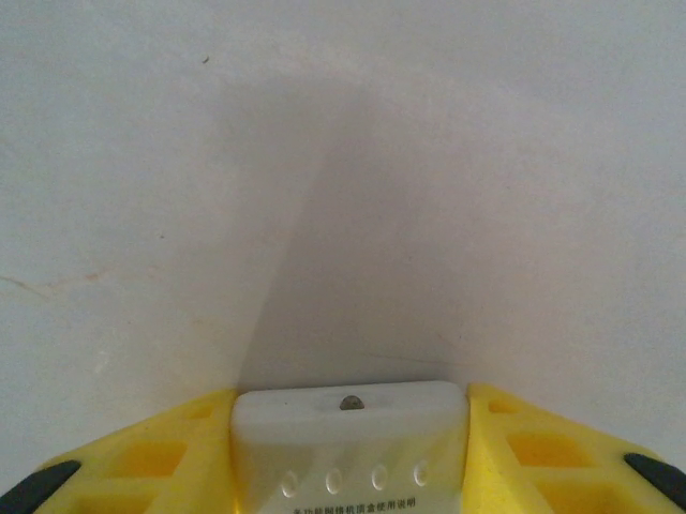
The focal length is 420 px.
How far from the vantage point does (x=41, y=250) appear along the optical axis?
3.12 inches

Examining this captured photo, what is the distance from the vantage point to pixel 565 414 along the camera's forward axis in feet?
0.34

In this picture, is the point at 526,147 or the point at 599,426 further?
the point at 599,426

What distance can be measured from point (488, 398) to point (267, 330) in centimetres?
4.7

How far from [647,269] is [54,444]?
137 mm

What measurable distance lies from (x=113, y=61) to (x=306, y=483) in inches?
3.30

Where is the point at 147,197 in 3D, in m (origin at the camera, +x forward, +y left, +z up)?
(0.079, 0.037, 0.011)

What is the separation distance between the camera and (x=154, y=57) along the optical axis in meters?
0.07

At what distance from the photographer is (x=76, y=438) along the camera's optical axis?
0.09 m

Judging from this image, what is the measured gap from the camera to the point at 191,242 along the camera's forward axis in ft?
0.27

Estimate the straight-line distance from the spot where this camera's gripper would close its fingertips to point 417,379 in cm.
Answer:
1.7

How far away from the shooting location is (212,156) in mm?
78

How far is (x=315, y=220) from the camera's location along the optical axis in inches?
3.28

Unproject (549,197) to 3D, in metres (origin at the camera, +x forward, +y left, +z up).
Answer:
(0.087, -0.043, 0.012)

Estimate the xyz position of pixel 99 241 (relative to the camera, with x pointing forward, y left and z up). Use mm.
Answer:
(80, 47, 3)

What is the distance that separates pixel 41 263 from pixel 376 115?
0.07 meters

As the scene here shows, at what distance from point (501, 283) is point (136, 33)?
8.5 cm

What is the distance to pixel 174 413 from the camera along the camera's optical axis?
7.9 centimetres

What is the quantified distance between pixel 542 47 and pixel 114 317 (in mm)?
99

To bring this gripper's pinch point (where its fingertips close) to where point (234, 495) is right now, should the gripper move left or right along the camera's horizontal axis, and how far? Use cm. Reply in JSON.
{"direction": "left", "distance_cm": 1.8}

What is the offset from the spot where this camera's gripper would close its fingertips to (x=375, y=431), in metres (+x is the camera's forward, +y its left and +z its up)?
(-0.014, -0.004, 0.002)

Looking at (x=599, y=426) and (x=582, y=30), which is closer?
(x=582, y=30)

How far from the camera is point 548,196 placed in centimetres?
8.7

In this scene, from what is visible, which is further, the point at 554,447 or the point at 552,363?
the point at 552,363
